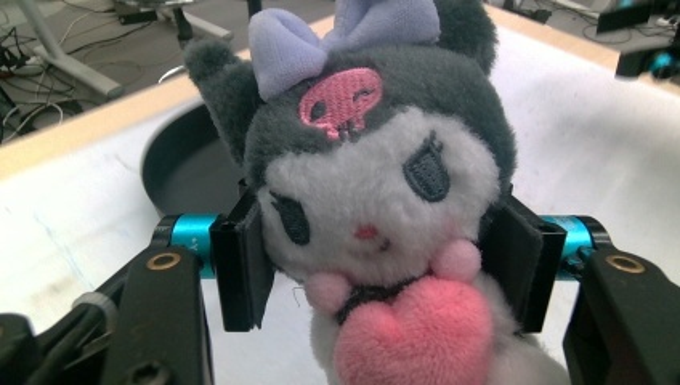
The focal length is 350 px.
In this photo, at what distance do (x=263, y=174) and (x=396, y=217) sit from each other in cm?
3.2

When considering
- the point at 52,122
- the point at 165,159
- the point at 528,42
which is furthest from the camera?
the point at 52,122

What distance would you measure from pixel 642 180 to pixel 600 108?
0.381 ft

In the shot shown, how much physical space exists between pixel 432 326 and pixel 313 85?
5.7 cm

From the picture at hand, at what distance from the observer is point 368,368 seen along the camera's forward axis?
0.216 feet

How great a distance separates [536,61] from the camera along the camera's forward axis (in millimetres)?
471

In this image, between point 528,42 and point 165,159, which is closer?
point 165,159

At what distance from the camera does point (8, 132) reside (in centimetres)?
117.3

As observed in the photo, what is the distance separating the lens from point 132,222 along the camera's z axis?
0.872 ft

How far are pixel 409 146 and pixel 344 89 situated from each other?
2.0 cm

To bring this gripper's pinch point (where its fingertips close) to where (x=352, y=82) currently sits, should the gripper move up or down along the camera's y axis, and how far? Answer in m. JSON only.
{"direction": "up", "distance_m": 0.026}

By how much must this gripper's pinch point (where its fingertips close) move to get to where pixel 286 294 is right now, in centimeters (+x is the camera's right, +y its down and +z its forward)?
(-4.7, 6.7, 12.5)

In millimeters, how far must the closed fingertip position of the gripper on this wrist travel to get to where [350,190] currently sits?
40

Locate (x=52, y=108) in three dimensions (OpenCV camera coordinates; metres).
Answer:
(-1.060, -0.311, 1.269)

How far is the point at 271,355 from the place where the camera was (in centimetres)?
21.1

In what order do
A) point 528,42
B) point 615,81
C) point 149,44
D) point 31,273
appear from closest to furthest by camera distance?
point 31,273 < point 615,81 < point 528,42 < point 149,44

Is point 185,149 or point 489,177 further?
point 185,149

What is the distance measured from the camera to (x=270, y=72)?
8.0cm

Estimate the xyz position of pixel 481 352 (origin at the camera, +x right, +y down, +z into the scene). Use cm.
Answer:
(2.7, 3.1, 6.6)

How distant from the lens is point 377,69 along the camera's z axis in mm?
77

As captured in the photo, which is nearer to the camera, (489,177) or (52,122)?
(489,177)

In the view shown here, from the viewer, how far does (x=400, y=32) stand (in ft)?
0.27

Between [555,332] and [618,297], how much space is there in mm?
211

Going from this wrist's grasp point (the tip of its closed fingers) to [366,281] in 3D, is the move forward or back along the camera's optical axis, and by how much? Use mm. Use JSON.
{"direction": "back", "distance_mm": 32}

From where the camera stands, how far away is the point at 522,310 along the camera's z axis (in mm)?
77

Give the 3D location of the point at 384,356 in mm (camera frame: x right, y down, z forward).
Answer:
(8, 31, 66)

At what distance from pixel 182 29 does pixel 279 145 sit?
1071mm
